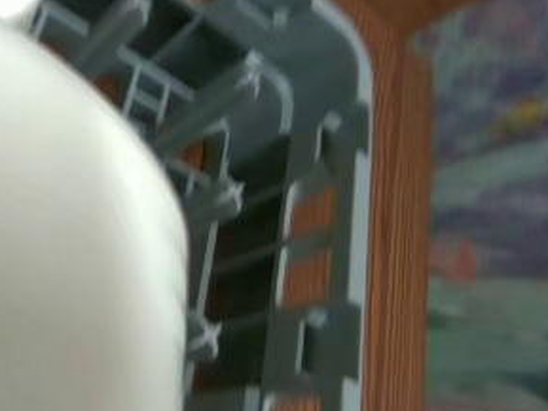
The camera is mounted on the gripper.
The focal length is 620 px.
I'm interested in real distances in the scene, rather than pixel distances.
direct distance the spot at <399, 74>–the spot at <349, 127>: 25.1 cm.
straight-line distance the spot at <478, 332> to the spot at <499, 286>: 11.9 cm.
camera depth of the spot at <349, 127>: 27.6 cm.
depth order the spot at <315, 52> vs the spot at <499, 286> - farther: The spot at <499, 286>.
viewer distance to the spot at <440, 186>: 66.3 cm.
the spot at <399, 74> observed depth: 50.9 cm.
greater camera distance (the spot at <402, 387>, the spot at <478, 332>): The spot at <478, 332>.
